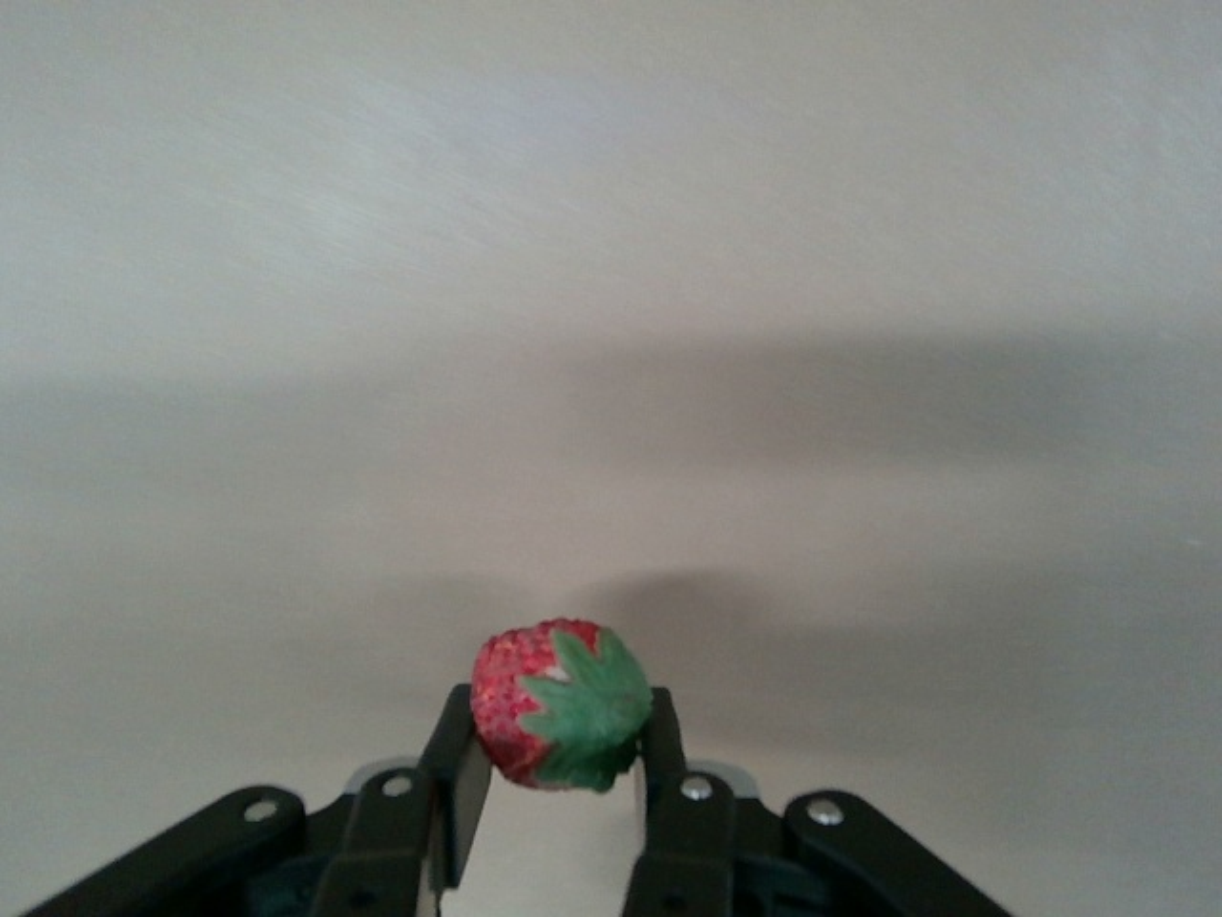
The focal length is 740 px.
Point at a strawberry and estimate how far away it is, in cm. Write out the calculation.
Pixel: (562, 698)
Edges: (472, 705), (650, 705)
Span in the image = 650 - 472 = 178 px
Physical span ≈ 3.4 cm
Distance from the camera = focal length * physical span / span in the image = 740 * 3.4 / 178 = 14.1 cm
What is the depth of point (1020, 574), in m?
0.182
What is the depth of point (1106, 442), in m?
0.172
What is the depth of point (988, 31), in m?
0.154
